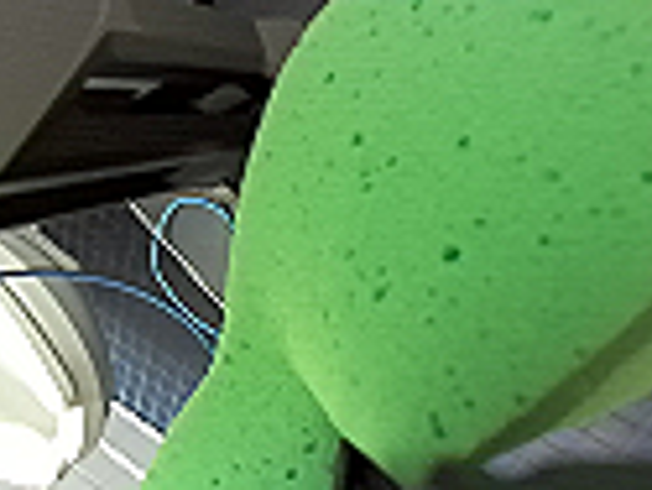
From where the camera stands, is point [122, 325] or point [28, 325] closer? Answer in JSON.
=> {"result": "point [28, 325]"}
Is the separation between point [169, 226] and the camera under 790 mm? Answer in JSON.
=> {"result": true}
Guess how far point [54, 445] is from the lens. Give it in millimetres. Answer in JSON.
=> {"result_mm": 647}
which is nearer, point [80, 351] or point [122, 461]
Answer in JSON.
=> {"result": "point [80, 351]"}
